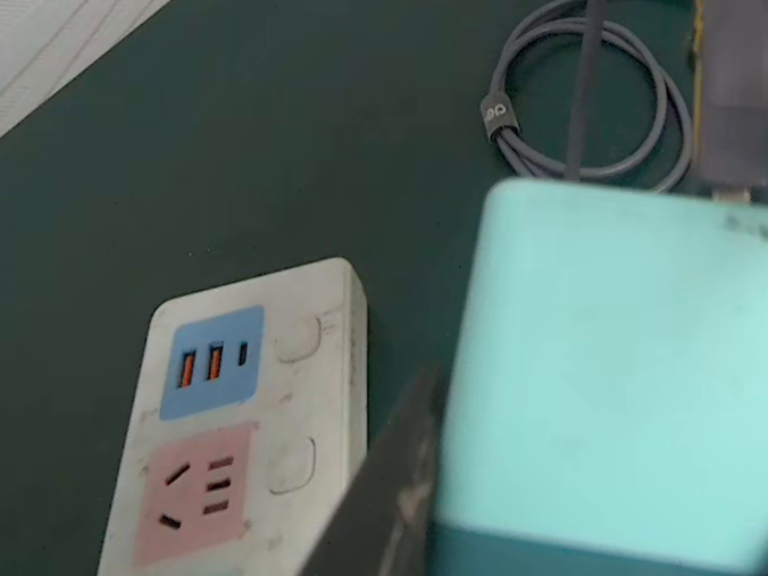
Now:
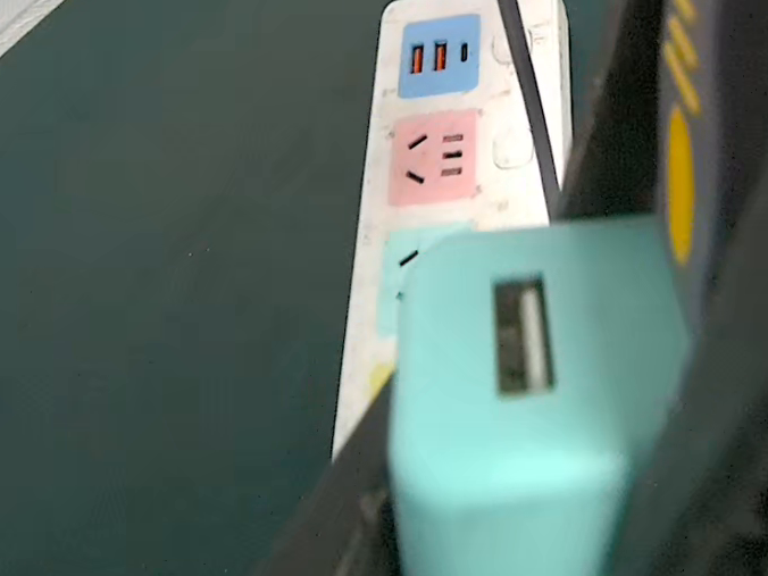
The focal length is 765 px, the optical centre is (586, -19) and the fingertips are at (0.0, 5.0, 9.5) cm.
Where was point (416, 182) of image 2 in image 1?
[171, 528]
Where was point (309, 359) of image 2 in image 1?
out of view
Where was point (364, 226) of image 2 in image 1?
out of view
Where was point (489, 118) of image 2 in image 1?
[265, 432]
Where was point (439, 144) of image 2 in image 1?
[203, 474]
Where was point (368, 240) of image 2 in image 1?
out of view
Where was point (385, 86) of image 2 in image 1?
[145, 408]
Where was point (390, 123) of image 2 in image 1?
[146, 454]
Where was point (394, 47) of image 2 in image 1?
[161, 357]
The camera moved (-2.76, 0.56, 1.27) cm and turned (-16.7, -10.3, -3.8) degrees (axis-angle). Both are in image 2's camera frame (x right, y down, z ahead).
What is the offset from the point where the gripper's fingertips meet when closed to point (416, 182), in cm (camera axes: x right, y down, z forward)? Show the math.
In image 1: (171, 528)
Lens distortion: small
With the camera's turn undone = (171, 528) rotated by (16.7, 10.3, 3.8) degrees = (355, 200)
Shift in x = 355 - 416 = -61 px
Pixels from centre = 355 - 586 = -231 px
Depth = (focal length * move right - pixels from centre * move ahead) / shift = (765 * (-2.76) - (-231) * 1.27) / (-61) = (-2111.4 - (-293.37)) / (-61) = -1818.03 / (-61) = 29.8 cm
Right of the camera ≈ -6.6 cm
Down from the camera ≈ 7.3 cm
Offset = (right, down, depth) - fingertips = (-6.6, 7.3, 29.8) - (0.0, 5.0, 9.5) = (-6.6, 2.3, 20.3) cm
Would closing now pinch that exact spot? no
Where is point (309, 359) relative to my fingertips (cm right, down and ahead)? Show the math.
In image 1: out of view, so can't triangulate
Depth ≈ 29.0 cm
Right of the camera ≈ -10.5 cm
Down from the camera ≈ 13.5 cm
Offset = (right, down, depth) - fingertips = (-10.5, 13.5, 29.0) - (0.0, 5.0, 9.5) = (-10.5, 8.5, 19.5) cm
Would closing now pinch that exact spot? no
